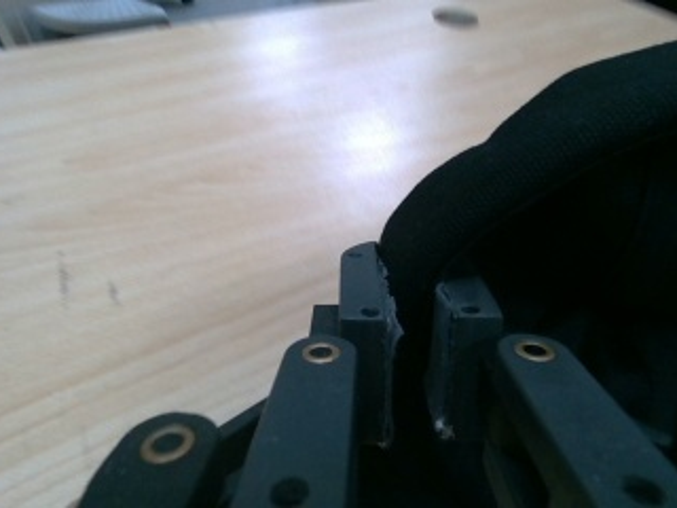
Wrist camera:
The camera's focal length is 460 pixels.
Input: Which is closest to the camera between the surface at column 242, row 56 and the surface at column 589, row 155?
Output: The surface at column 589, row 155.
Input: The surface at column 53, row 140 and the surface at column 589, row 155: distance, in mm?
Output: 319 mm.
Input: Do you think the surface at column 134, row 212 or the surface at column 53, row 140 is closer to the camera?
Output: The surface at column 134, row 212.
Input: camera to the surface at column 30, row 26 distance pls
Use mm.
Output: 1192 mm.
